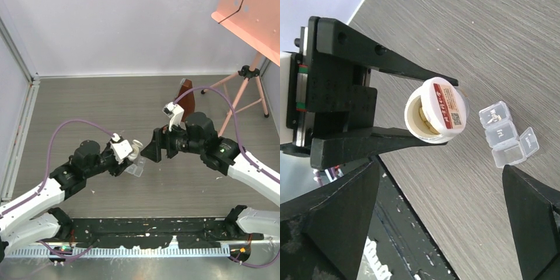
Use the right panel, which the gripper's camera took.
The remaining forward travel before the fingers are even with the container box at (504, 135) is 13.7 cm.
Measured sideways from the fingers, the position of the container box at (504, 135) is 8.3 cm right.
